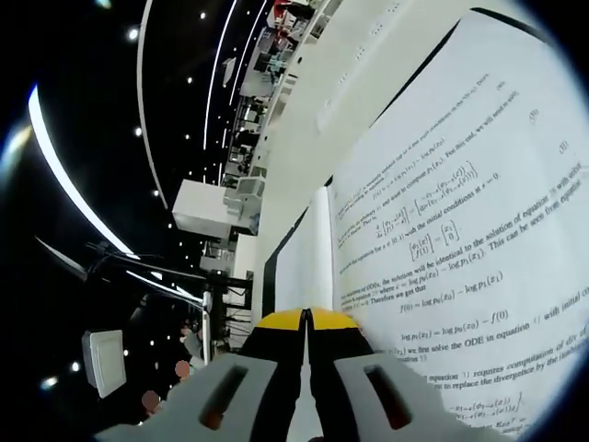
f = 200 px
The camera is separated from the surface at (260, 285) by 431 mm.
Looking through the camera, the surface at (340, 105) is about 190 mm away.
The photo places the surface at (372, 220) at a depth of 96 mm.
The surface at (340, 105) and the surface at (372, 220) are 165 mm apart.
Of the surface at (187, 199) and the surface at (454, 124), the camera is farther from the surface at (187, 199).
